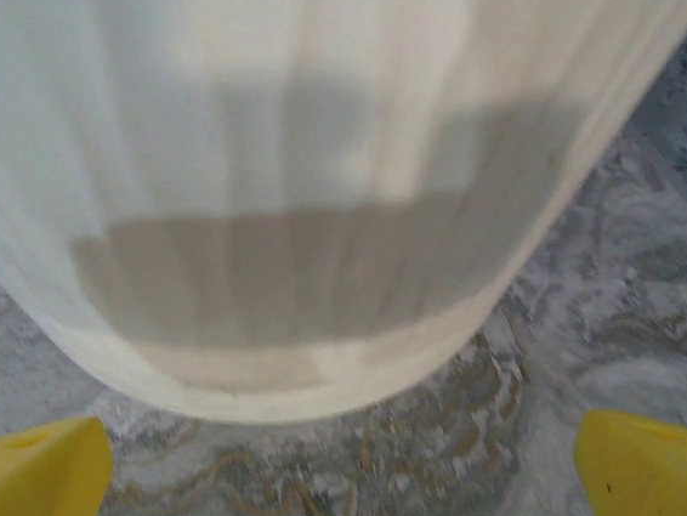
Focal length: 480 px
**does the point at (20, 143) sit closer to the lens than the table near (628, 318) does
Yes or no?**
Yes.

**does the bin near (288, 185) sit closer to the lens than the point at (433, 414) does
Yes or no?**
Yes.

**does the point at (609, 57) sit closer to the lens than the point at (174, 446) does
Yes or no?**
Yes.

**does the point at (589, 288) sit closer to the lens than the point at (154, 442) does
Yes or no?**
No.

